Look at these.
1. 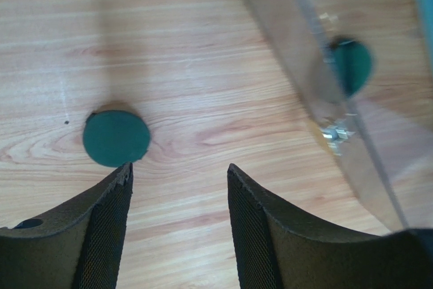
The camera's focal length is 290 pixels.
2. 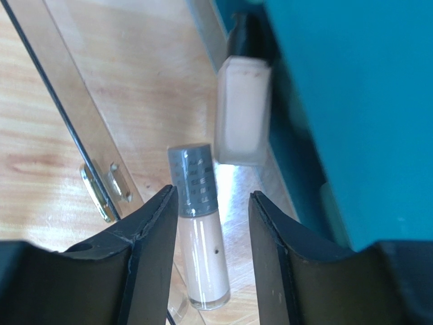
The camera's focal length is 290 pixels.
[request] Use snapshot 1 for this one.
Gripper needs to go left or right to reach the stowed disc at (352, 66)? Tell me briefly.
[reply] Going by the photo, right.
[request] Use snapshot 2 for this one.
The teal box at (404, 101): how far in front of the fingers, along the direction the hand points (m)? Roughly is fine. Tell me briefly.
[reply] The teal box at (404, 101): 0.05 metres.
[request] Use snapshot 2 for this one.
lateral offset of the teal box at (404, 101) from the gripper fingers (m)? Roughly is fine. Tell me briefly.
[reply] Roughly 0.11 metres to the right for the teal box at (404, 101).
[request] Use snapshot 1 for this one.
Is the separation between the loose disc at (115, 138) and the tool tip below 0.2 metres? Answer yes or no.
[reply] Yes.
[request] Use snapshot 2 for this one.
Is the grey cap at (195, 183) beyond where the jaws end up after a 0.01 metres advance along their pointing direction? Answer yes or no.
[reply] Yes.
